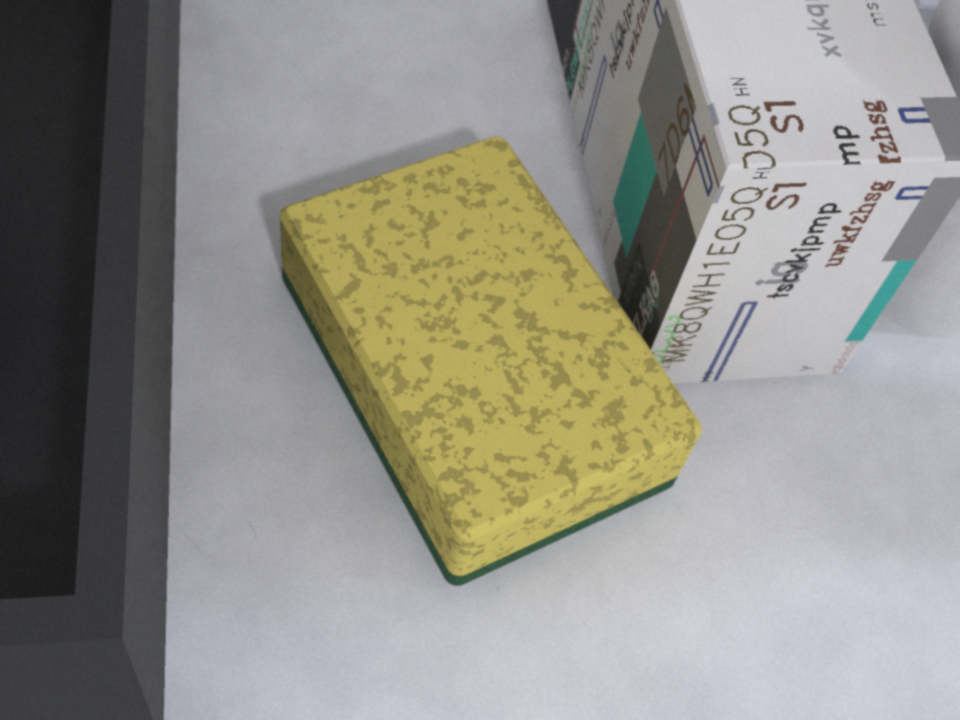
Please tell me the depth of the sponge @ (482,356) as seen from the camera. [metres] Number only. 0.328
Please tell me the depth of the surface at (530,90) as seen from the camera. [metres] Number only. 0.424
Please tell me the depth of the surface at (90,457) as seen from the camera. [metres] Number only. 0.254
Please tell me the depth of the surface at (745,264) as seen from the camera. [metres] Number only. 0.319
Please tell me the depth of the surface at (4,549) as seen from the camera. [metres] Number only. 0.317
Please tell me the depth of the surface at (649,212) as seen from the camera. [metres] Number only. 0.343
